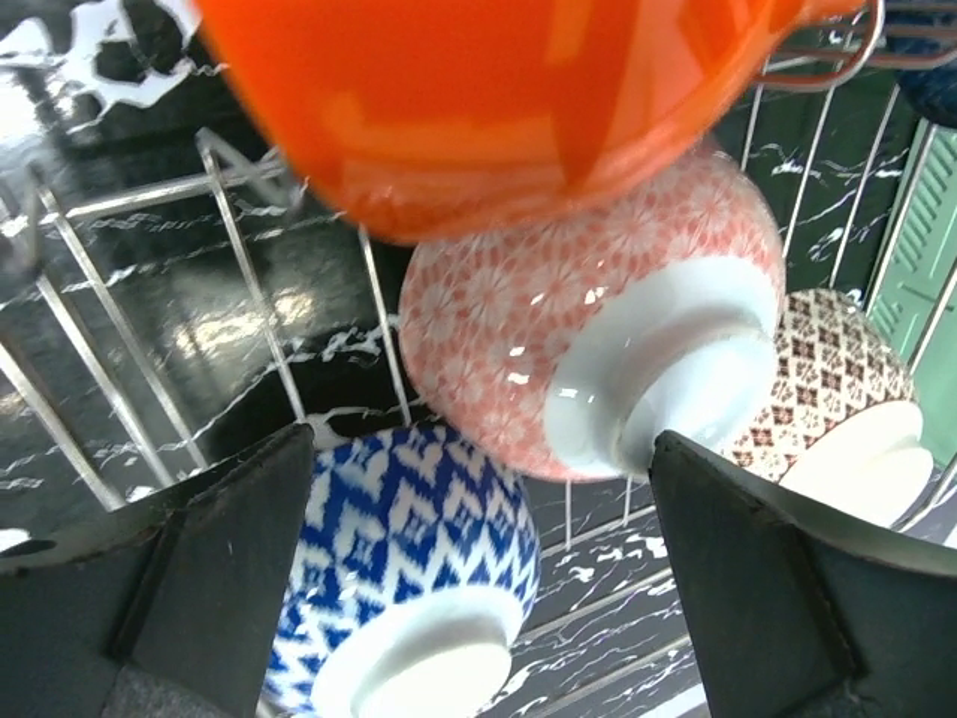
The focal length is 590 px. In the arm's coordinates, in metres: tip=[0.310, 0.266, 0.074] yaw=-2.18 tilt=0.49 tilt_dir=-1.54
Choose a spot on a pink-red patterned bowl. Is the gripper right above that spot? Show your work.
Pink-red patterned bowl: pixel (565, 340)
Spot straight below the gripper: (471, 432)
Gap right in the image ≈ 0.018 m
Gap up in the image ≈ 0.031 m
Image right, in the arm's axes = (cos(yaw), sin(yaw)) = (cos(-2.18), sin(-2.18)) = (-0.572, -0.820)
Image up, in the arm's axes = (-sin(yaw), cos(yaw)) = (0.820, -0.572)
Move = gap right * image right + gap up * image up = 0.018 * (-0.572, -0.820) + 0.031 * (0.820, -0.572) = (0.015, -0.032) m
New position = tip + move = (0.310, 0.266) + (0.015, -0.032) = (0.325, 0.234) m
Distance to move = sqrt(0.015^2 + (-0.032)^2) = 0.035 m
Lined up (within 0.02 m)? 0.035 >= 0.02, so no
